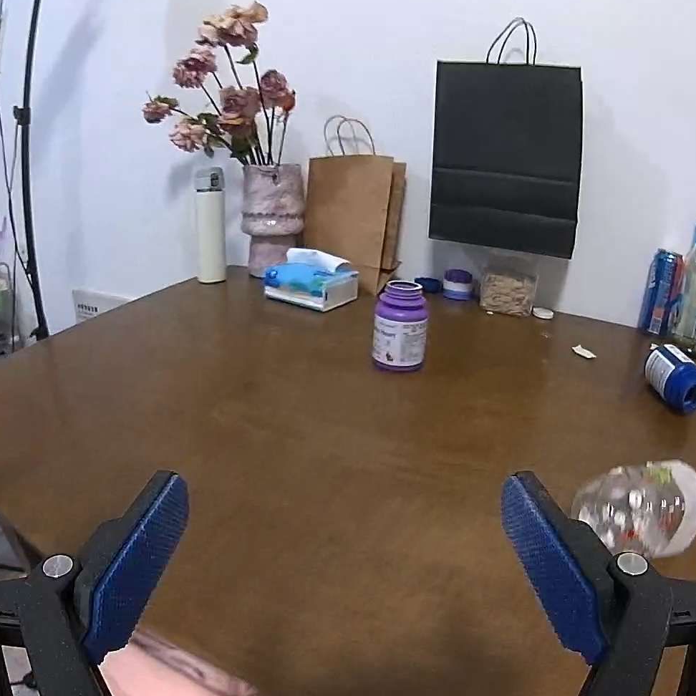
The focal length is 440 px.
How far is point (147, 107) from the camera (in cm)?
78.2
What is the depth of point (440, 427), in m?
0.42
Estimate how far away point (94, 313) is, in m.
1.36
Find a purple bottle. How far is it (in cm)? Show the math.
Position in the image: (400, 328)
Endpoints: (374, 323), (427, 327)
Apparent size = sqrt((427 - 374)^2 + (327 - 323)^2) = 53 px
Physical size ≈ 6.3 cm
Distance from the camera = focal length * physical size / apparent size = 440 * 6.3 / 53 = 52.3 cm
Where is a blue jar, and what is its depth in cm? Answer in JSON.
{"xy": [674, 369], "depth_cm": 43.5}
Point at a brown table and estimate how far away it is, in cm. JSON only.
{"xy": [352, 453], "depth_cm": 37.7}
